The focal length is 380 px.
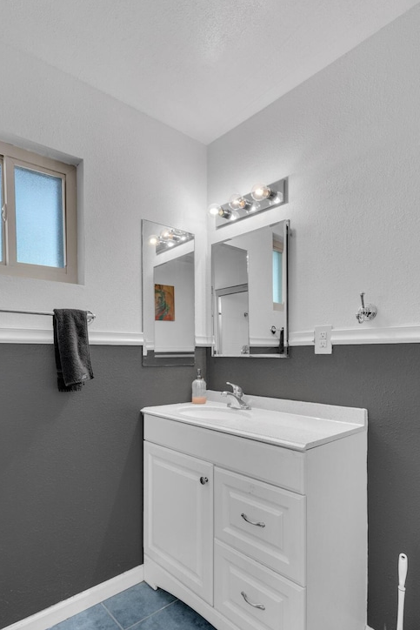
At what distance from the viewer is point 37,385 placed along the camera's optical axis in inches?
61.6

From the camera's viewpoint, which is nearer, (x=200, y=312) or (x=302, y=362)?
(x=302, y=362)

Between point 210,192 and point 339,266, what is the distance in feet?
3.31

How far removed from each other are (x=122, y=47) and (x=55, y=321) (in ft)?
3.86

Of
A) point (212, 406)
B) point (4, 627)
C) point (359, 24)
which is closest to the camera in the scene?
point (4, 627)

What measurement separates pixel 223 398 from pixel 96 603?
3.84 ft

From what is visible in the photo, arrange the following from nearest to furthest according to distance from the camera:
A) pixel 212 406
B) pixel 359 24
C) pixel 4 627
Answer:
pixel 4 627, pixel 359 24, pixel 212 406

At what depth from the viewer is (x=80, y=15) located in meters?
1.53

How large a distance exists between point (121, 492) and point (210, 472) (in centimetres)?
58

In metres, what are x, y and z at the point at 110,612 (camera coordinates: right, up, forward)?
(-0.45, -1.34, 1.57)

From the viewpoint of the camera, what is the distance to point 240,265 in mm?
2130

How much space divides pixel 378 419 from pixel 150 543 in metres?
1.23

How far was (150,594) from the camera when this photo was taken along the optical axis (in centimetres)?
170

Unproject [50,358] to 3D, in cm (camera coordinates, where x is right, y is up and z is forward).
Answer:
(-70, -19, 161)

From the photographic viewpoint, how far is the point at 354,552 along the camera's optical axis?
1388 mm

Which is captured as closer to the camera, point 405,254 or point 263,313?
point 405,254

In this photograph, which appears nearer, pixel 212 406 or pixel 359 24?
pixel 359 24

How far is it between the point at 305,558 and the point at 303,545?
0.04 meters

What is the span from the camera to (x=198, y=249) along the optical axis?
2.32 metres

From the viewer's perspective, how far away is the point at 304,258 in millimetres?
1840

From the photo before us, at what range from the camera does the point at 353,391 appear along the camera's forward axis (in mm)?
1597

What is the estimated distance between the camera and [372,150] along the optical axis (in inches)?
64.3

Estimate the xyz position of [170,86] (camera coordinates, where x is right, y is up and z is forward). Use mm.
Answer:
(-195, 1072, 1913)
